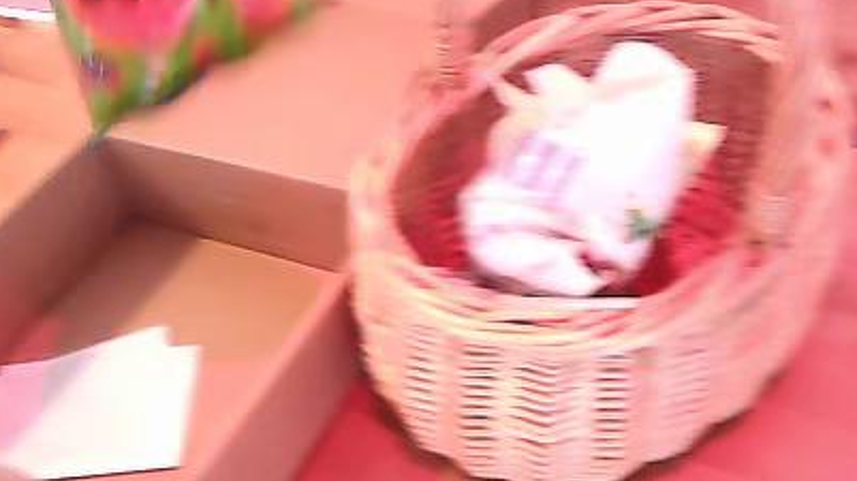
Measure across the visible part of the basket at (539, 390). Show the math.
Real size ≈ 19.0 cm
Opposite edges: (354, 182), (843, 174)
Apparent size = √((843 - 354)² + (182 - 174)²) = 489 px
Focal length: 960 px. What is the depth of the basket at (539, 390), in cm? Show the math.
Depth = focal length · real size / apparent size = 960 · 19.0 / 489 = 37.3 cm
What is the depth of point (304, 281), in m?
0.534
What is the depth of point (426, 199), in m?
0.447
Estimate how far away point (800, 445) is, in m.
0.430
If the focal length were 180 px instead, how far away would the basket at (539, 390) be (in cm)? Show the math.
Depth = focal length · real size / apparent size = 180 · 19.0 / 489 = 7.0 cm
